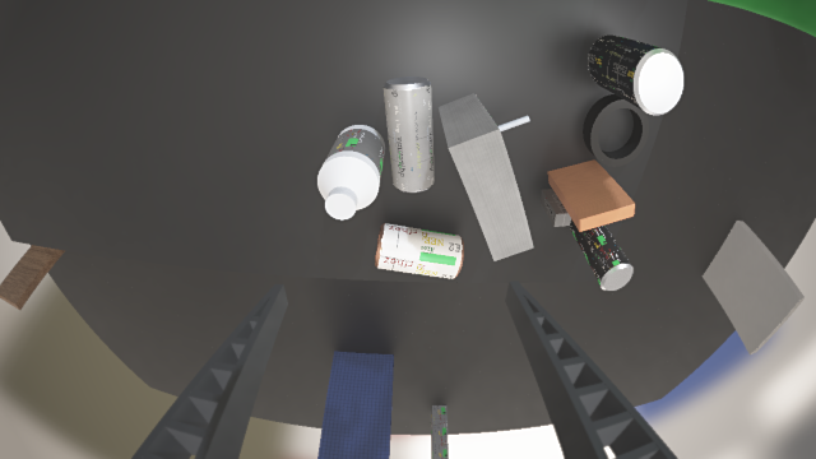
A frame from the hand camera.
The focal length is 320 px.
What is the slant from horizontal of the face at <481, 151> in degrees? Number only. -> 0
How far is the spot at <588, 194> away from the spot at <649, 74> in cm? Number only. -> 17
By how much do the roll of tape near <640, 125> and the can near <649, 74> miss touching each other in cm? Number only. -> 1
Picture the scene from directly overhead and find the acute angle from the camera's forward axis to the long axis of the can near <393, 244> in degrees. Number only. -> 80
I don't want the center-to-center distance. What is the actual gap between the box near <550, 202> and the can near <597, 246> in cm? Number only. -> 5
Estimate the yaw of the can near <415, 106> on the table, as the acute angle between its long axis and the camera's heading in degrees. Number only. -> 5
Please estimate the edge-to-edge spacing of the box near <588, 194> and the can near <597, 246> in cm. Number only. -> 6
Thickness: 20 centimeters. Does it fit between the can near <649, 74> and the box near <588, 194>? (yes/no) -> No
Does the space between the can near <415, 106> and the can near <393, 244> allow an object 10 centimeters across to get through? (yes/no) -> No
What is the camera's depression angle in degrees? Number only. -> 52
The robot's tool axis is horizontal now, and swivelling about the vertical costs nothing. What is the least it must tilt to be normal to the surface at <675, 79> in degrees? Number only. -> 90
